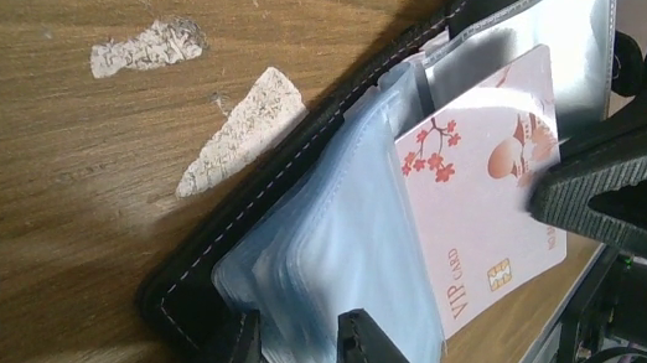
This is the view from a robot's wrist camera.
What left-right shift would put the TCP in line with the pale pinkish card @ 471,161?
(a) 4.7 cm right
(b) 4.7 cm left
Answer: a
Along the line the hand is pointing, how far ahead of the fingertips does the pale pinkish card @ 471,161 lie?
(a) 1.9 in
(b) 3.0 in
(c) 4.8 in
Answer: a
